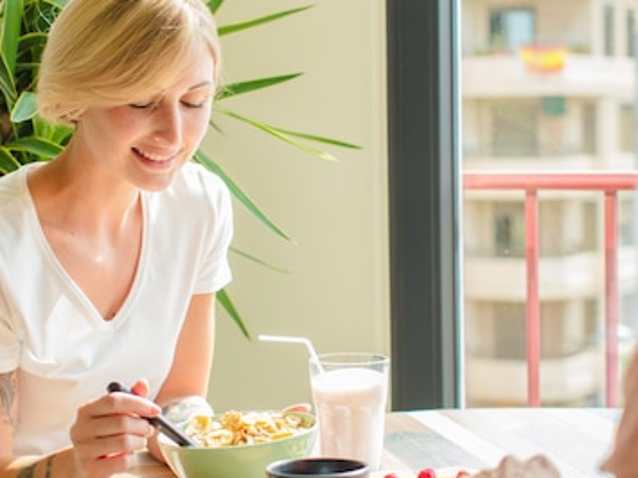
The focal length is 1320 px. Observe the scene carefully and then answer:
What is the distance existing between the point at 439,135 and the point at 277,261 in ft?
1.49

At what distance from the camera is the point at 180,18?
1.74 m

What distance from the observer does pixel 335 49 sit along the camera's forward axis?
2849mm

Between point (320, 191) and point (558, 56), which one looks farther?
point (558, 56)

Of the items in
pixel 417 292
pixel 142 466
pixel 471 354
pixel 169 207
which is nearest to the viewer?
pixel 142 466

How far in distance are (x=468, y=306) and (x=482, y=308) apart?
0.32ft

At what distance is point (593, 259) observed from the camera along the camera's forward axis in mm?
3811

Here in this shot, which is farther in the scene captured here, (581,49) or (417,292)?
(581,49)

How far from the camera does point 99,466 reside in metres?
1.38

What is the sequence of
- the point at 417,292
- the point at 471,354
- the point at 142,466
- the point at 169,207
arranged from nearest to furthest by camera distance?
the point at 142,466, the point at 169,207, the point at 417,292, the point at 471,354

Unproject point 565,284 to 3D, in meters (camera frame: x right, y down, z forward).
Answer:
(0.70, 0.13, 3.77)

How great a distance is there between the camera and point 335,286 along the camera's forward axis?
2.88 metres

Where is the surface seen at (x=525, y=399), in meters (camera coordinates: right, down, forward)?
(0.58, 0.45, 3.72)

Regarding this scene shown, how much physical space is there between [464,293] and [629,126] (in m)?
0.89

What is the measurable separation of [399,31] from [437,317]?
0.61 meters

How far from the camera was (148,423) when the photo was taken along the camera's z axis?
1.37m

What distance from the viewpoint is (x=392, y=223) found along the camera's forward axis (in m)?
2.84

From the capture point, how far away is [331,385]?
1466 mm

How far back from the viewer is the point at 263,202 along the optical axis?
9.61 ft

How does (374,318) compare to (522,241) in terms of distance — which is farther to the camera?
(522,241)

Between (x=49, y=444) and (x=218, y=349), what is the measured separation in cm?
129

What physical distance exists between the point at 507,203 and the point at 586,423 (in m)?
1.89

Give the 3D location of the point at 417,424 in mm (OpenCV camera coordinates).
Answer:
(133, 251, 1780)
